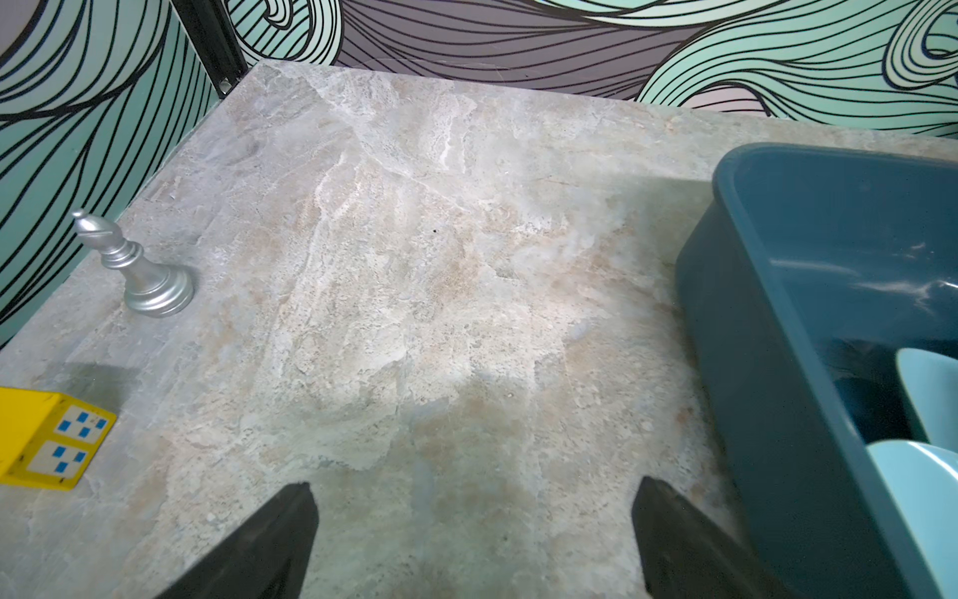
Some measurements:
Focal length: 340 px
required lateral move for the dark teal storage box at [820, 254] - Right
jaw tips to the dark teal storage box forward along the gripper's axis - 5.8 inches
